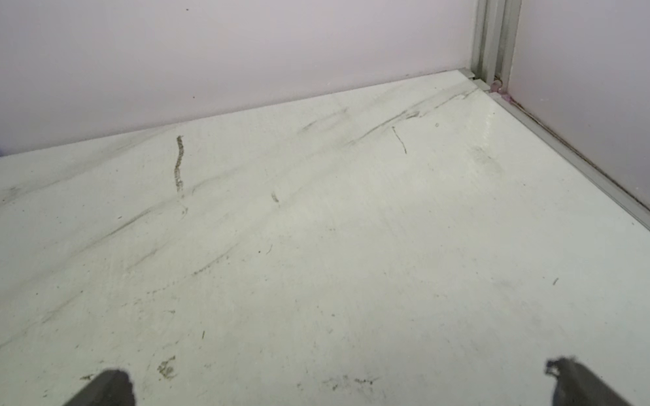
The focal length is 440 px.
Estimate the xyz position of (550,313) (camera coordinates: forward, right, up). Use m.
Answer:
(0.234, 0.116, -0.052)

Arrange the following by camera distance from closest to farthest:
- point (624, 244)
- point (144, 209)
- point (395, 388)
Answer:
point (395, 388), point (624, 244), point (144, 209)

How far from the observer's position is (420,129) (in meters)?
0.362

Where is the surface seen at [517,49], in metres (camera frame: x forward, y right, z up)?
(0.438, 0.201, 0.151)

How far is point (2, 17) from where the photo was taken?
336 mm

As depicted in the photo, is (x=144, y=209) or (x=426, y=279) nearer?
(x=426, y=279)

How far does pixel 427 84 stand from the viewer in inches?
16.30

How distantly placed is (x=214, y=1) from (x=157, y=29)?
0.180ft

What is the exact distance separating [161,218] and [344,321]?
143mm

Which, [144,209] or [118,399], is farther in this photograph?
[144,209]

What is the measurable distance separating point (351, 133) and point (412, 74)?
14.8cm

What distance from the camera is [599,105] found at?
1.177 feet

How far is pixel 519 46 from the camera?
17.07 inches

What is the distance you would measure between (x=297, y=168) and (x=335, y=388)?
159mm

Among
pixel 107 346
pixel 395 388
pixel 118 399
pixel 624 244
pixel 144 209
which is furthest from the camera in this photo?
pixel 144 209

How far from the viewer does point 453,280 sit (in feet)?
0.824

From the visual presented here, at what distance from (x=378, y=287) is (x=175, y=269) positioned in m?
0.119

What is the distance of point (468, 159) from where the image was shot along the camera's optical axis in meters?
0.328

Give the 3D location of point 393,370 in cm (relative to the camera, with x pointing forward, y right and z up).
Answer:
(21.7, 3.2, -7.1)

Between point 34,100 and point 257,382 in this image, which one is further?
point 34,100

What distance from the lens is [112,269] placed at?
27.2 cm

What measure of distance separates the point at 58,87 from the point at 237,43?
0.157 metres

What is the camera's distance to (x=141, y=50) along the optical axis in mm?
377
